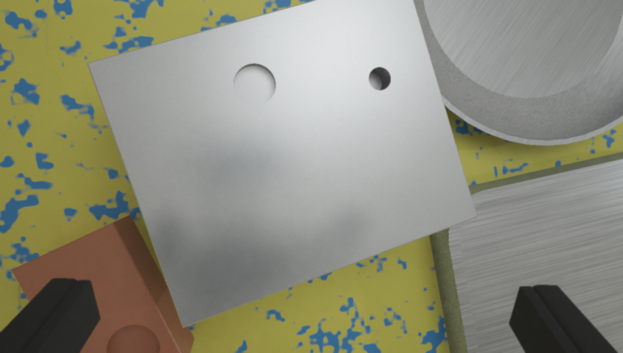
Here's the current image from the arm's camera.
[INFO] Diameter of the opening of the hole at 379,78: 0.8 cm
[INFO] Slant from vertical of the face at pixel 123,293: 90°
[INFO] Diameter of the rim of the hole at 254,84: 1.4 cm
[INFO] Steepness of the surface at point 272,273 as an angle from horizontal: 0°
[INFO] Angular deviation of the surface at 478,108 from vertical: 64°
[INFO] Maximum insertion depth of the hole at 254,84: 0.3 cm
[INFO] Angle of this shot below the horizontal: 81°
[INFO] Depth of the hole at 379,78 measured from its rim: 1.0 cm
